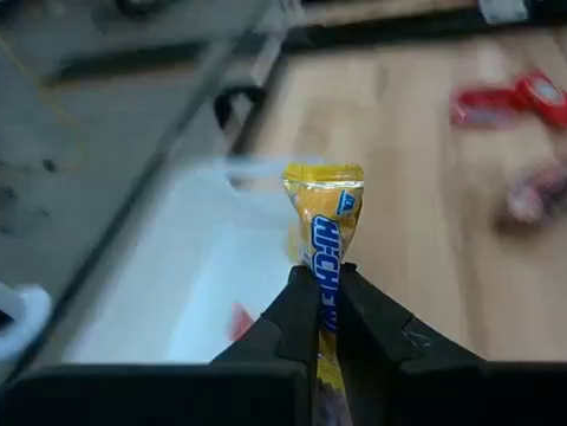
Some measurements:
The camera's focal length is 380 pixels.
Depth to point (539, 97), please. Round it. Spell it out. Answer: thirty-eight centimetres
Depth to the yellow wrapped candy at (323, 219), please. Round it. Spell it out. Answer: ten centimetres
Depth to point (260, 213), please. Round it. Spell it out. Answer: thirty-five centimetres
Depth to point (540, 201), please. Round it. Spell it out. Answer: twenty-nine centimetres
